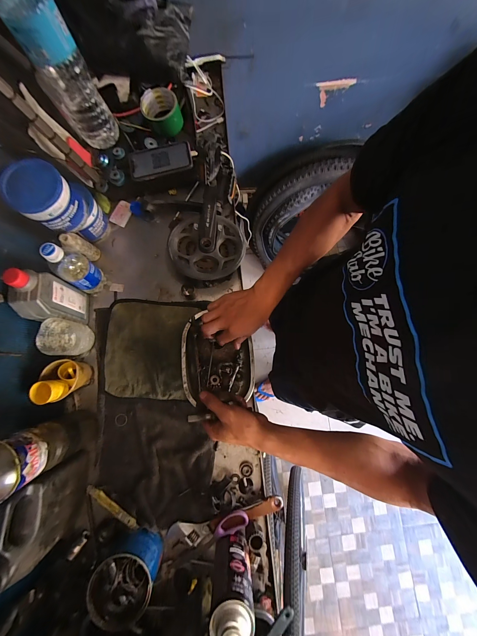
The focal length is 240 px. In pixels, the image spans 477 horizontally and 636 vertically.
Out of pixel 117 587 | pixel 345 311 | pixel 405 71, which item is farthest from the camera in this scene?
pixel 405 71

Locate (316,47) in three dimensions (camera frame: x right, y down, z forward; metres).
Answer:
(0.215, -0.745, 0.658)

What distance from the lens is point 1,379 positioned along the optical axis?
0.398 meters

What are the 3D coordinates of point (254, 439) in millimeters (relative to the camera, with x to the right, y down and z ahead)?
(25, 191, 376)

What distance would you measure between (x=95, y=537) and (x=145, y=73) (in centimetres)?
103.7

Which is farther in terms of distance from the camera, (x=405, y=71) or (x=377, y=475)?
(x=405, y=71)

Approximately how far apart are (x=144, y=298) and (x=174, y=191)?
29.3cm

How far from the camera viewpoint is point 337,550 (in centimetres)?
123.0

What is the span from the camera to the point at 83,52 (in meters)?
0.545

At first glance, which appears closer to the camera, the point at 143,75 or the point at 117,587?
the point at 117,587

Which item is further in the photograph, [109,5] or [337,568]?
[337,568]

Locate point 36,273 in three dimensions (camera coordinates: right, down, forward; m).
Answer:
(-0.360, -0.079, 0.425)

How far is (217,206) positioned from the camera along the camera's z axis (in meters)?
0.588

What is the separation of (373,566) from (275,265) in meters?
1.701

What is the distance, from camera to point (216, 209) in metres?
0.585

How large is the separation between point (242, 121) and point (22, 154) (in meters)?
0.731

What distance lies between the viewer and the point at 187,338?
522 mm

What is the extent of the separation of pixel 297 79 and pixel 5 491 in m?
1.165

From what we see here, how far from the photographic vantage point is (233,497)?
49.6 cm

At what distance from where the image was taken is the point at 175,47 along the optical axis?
0.563 meters

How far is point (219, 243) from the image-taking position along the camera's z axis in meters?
0.570

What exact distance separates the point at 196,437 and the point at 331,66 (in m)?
1.114

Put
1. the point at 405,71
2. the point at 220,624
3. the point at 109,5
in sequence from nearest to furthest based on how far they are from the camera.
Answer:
the point at 220,624, the point at 109,5, the point at 405,71
